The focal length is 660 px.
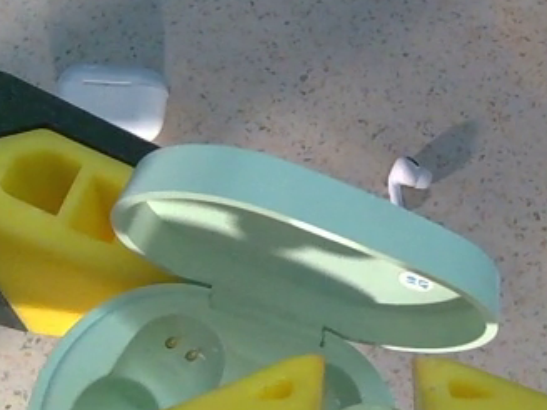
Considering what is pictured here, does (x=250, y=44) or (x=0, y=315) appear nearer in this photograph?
(x=0, y=315)

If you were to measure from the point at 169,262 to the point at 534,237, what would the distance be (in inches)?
11.13

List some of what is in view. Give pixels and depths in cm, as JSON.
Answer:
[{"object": "loose white earbud", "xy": [406, 175], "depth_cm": 34.6}, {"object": "lid", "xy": [309, 267], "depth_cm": 11.1}]

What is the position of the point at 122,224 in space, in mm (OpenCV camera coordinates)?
(-21, 2, 96)

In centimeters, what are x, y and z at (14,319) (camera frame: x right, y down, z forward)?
(-5.3, 2.3, 14.5)

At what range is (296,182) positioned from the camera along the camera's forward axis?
84 millimetres

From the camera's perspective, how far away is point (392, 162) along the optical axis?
361 millimetres

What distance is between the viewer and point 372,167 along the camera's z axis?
0.36 metres

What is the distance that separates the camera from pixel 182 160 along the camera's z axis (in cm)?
8.7

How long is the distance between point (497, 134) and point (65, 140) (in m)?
0.30

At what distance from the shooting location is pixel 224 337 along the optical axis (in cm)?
10.7

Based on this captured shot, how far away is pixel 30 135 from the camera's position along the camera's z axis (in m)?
0.11

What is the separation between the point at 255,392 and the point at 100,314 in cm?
3.4

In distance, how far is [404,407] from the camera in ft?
1.06

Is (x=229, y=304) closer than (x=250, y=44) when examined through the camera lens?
Yes

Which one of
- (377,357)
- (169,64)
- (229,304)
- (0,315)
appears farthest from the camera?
(169,64)

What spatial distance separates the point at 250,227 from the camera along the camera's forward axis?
103 millimetres

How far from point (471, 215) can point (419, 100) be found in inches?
2.91
